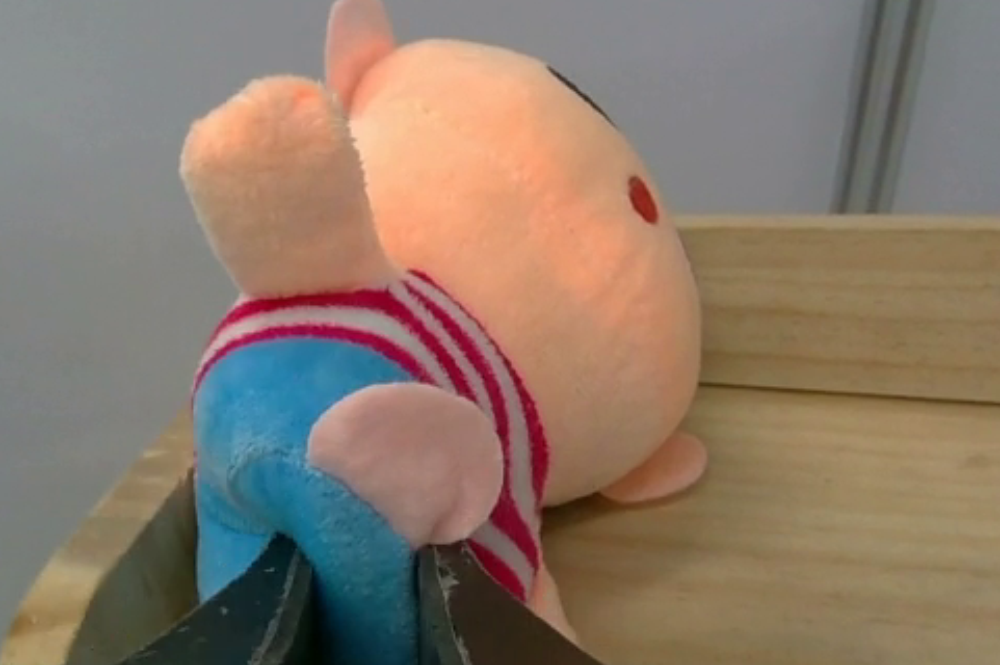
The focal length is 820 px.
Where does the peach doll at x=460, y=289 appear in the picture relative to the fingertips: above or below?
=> In the picture, the peach doll at x=460, y=289 is above the fingertips.
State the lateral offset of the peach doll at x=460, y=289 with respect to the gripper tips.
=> 0.017m to the right to line up with the peach doll at x=460, y=289.
